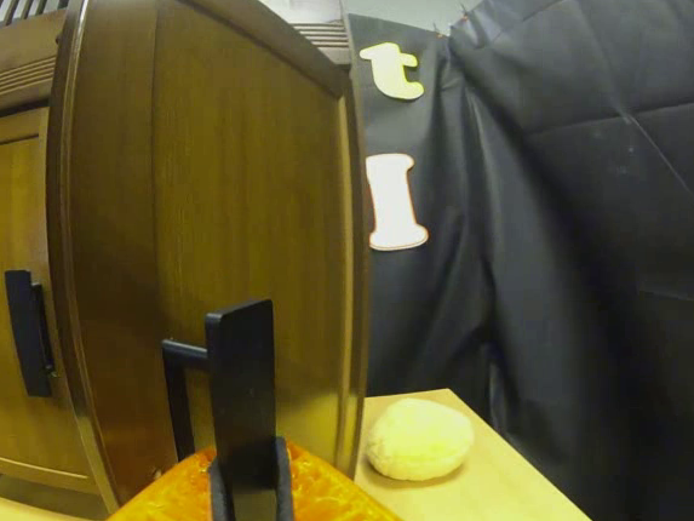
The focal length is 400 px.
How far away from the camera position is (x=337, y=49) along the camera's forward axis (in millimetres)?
316

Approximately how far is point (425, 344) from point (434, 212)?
452 mm

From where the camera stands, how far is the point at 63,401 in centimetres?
28.5

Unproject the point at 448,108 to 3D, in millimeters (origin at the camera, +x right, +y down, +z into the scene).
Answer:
(366, -569, 1188)

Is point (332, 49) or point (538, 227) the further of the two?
point (538, 227)

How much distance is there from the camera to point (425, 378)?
1155 mm

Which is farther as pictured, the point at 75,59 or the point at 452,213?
the point at 452,213

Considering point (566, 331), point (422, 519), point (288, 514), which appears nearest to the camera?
point (288, 514)

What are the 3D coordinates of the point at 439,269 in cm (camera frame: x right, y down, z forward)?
(28.3, 2.9, 116.4)

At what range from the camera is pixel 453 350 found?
1147 millimetres

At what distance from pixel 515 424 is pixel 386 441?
2.007ft

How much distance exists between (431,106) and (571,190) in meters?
0.602

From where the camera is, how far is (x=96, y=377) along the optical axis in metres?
0.112

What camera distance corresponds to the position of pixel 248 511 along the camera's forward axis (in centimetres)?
10.4

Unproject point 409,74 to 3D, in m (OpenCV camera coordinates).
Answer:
(0.254, -0.721, 1.201)

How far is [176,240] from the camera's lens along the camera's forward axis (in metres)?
0.153

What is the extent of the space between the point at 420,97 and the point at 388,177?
0.364m

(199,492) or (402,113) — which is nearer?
(199,492)

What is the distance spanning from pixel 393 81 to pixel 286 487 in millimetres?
1341

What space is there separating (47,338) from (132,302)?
9.72 inches

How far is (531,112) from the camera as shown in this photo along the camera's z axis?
0.877 metres

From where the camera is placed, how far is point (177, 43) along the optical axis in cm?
14.5

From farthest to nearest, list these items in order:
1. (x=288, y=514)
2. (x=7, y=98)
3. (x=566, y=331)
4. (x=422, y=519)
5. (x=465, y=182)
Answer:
(x=465, y=182), (x=566, y=331), (x=422, y=519), (x=7, y=98), (x=288, y=514)
